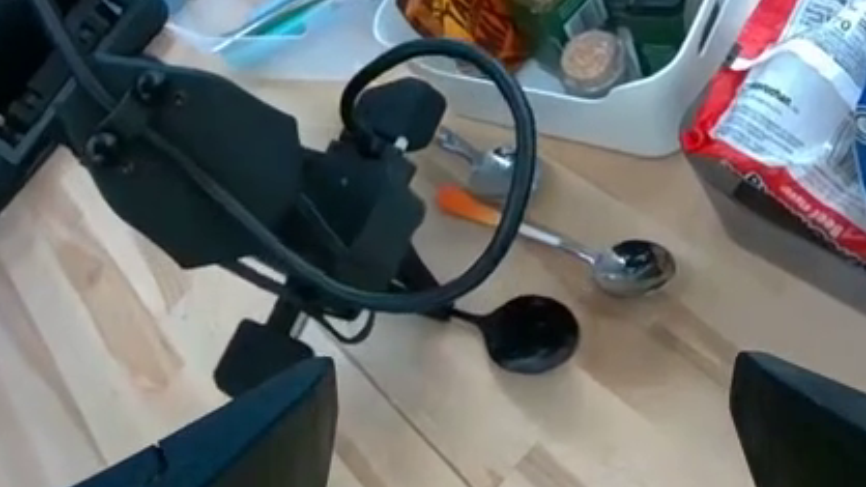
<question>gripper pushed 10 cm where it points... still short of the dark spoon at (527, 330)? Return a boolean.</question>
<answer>true</answer>
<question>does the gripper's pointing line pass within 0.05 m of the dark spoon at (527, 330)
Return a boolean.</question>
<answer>false</answer>
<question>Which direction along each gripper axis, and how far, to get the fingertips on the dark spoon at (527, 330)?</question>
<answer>right 1.1 cm; down 10.2 cm; forward 24.3 cm</answer>
